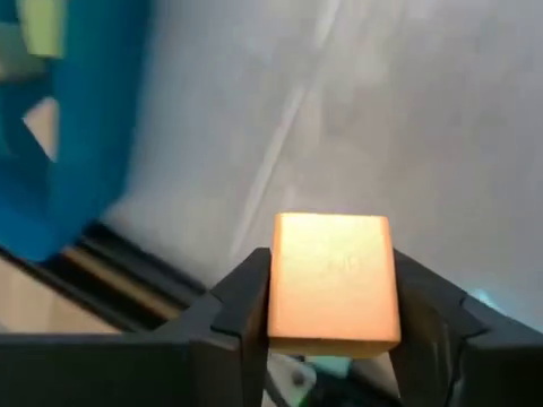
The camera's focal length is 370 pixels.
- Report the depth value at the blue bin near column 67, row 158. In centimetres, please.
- 18.4 centimetres
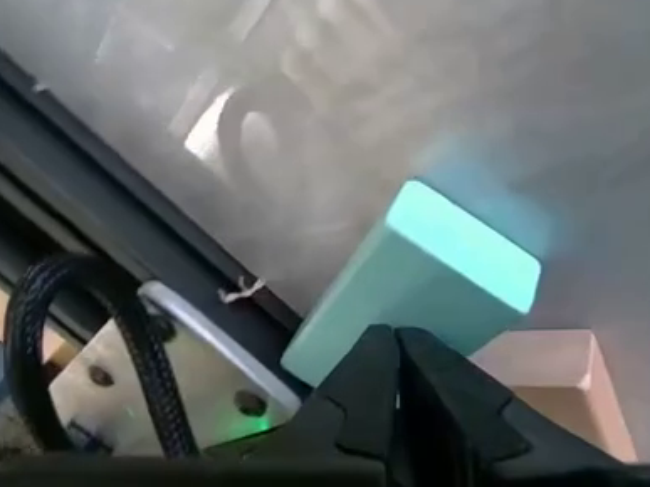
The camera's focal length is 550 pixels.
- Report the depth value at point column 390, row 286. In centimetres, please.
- 10.5 centimetres
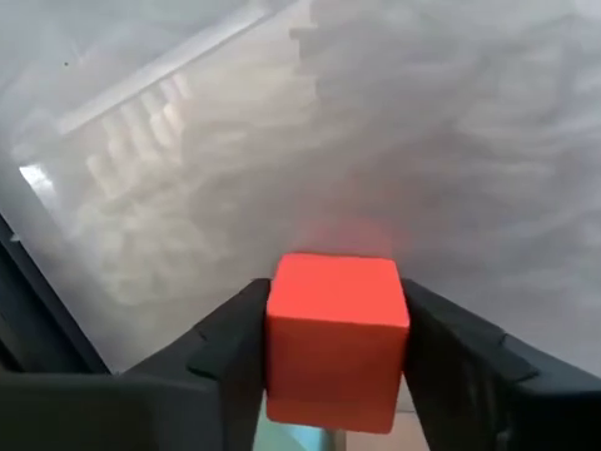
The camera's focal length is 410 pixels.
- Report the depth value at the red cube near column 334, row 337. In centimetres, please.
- 8.4 centimetres
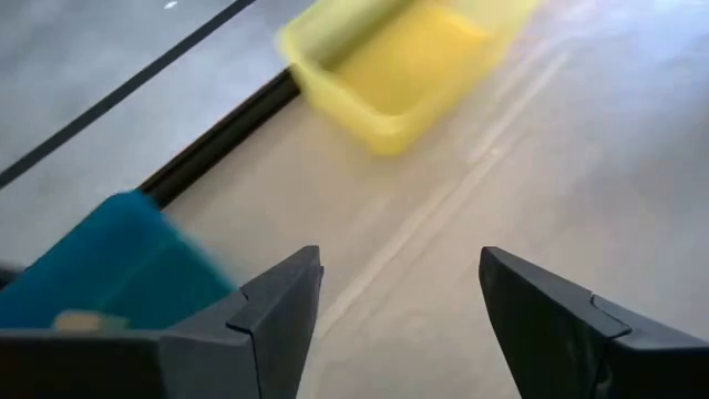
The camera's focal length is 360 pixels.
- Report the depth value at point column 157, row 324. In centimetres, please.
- 25.9 centimetres
